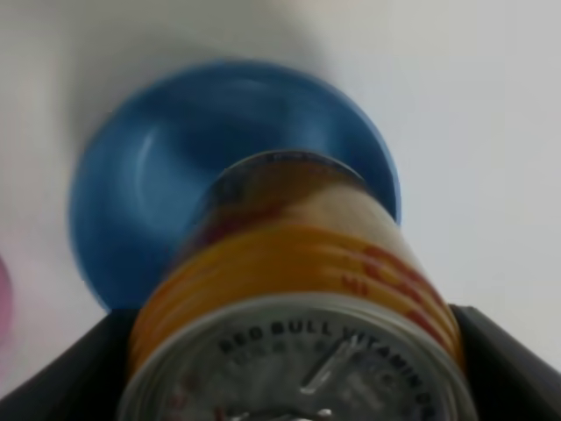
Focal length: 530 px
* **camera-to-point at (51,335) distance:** 0.25 metres.
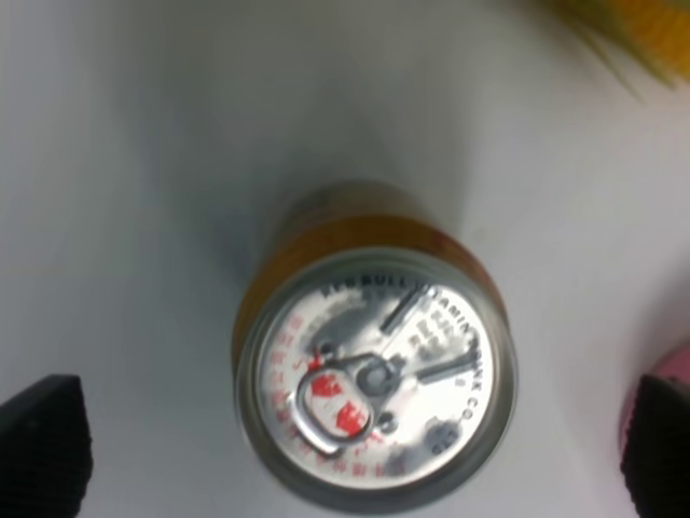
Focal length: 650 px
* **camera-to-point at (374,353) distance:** 0.13 metres.
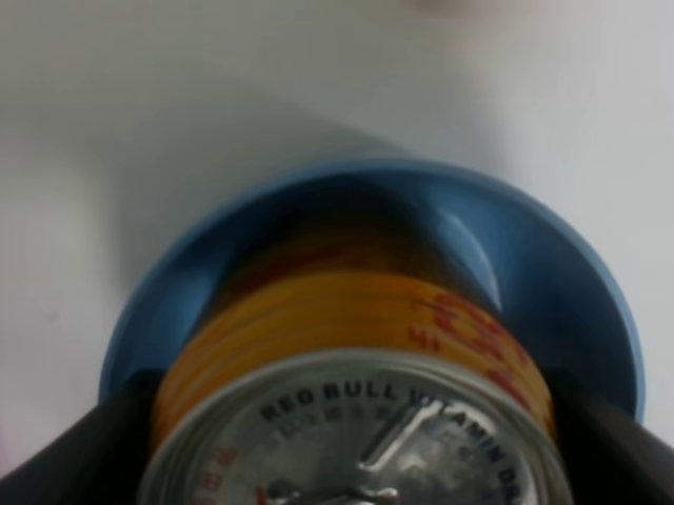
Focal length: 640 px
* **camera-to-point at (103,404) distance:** 0.10 metres.
